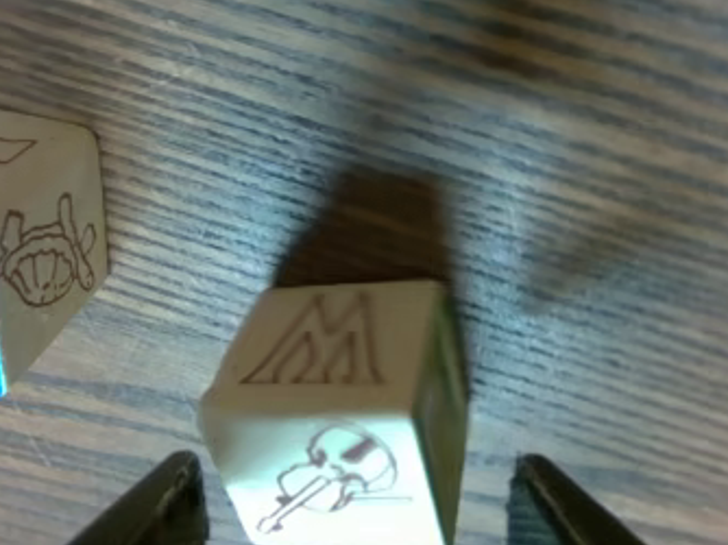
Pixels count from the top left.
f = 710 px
Which one, up or down in the camera frame, makes the tool point straight at the small wooden block at pixel (332, 406)?
[A] down
[B] up
[B]

